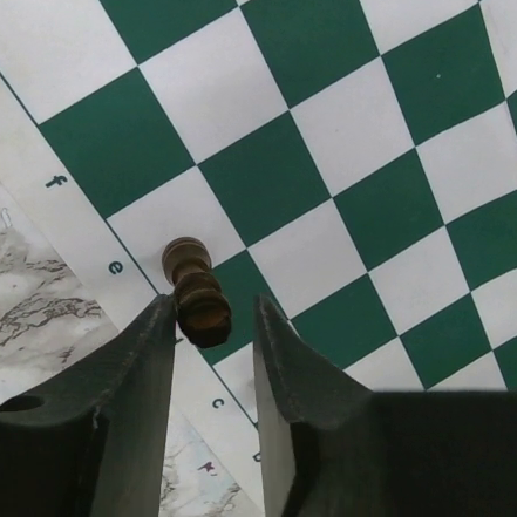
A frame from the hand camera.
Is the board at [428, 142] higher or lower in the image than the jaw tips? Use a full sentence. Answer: The board at [428, 142] is higher in the image.
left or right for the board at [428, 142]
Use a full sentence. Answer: The board at [428, 142] lies to the gripper's right.
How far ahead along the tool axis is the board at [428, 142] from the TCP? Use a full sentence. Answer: The approach-axis offset between the TCP and the board at [428, 142] is 69 mm.
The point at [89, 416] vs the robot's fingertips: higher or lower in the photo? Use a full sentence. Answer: In the photo, the point at [89, 416] appears lower than the robot's fingertips.
